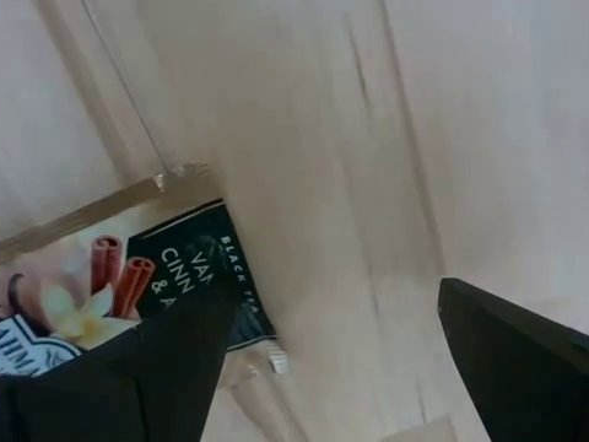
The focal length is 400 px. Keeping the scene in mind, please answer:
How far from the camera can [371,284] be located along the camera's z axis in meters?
0.11

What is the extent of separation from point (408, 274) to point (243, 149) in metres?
0.06

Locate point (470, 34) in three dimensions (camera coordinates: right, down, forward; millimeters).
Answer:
(42, -44, 94)

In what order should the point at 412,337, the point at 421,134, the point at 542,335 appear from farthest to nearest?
the point at 412,337
the point at 421,134
the point at 542,335

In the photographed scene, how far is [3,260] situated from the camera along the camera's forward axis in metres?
0.10

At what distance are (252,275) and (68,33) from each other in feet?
0.23

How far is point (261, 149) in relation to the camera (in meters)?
0.10

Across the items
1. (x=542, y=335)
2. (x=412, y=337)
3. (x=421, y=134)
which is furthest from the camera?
(x=412, y=337)

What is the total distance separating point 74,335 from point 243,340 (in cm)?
4.4

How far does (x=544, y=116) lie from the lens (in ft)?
0.34

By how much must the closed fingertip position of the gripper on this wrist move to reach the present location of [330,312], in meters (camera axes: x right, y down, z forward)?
(-0.001, 0.007, 0.005)

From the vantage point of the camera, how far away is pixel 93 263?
10.0 cm

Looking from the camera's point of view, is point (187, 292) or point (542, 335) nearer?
point (542, 335)

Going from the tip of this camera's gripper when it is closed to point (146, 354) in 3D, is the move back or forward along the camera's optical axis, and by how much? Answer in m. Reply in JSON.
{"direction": "back", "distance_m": 0.044}

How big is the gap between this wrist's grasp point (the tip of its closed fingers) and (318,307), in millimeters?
9

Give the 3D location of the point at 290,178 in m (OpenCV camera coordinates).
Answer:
(-0.001, -0.011, 0.100)

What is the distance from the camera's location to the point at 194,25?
8.6 centimetres

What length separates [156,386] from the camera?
2.53 inches

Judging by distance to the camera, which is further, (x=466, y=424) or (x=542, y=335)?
(x=466, y=424)

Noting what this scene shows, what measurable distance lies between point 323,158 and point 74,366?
68 mm

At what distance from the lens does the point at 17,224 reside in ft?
0.31

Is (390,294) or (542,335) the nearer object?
(542,335)

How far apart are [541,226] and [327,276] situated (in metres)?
0.06

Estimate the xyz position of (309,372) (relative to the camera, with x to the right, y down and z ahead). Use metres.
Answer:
(0.005, 0.046, 0.121)

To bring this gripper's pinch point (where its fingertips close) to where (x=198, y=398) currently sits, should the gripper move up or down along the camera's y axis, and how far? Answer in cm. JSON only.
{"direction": "down", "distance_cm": 1.8}

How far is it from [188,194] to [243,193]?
13 millimetres

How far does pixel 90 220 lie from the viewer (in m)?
0.10
